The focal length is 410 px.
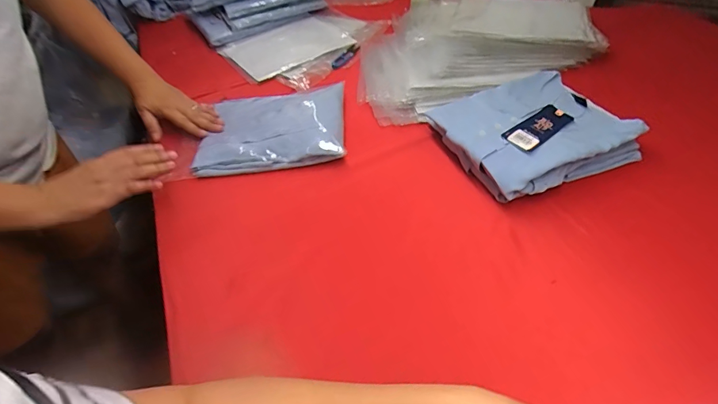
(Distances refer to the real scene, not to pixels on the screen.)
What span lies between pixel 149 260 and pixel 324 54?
0.977m

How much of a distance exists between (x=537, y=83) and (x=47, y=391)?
0.759 m

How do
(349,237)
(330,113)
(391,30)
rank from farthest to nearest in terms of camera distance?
(391,30) > (330,113) > (349,237)

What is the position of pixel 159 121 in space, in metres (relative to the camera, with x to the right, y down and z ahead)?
(-0.357, -0.145, 0.734)

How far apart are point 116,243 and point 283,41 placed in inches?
25.52

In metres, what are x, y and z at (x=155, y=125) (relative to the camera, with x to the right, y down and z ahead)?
(-0.366, -0.137, 0.738)

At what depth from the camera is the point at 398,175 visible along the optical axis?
2.081 feet

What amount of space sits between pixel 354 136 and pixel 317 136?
7.3 centimetres

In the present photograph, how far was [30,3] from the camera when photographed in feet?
2.400

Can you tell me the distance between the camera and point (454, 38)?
83.1 centimetres

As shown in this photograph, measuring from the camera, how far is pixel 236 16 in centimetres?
102.2

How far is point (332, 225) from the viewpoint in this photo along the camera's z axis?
1.904ft

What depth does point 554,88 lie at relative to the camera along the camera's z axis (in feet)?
2.273

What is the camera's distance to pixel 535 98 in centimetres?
67.3

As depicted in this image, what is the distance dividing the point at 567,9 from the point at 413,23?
400mm

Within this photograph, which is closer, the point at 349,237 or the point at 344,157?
the point at 349,237

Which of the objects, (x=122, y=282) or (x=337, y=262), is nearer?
(x=337, y=262)

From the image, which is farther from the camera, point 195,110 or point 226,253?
point 195,110

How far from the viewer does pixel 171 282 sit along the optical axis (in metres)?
0.541

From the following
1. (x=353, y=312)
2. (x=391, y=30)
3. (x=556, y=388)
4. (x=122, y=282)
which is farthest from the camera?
(x=122, y=282)

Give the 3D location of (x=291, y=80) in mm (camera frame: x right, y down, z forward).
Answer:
(-141, -255, 865)

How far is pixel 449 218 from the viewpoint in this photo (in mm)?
563

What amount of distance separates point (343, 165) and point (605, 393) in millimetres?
451
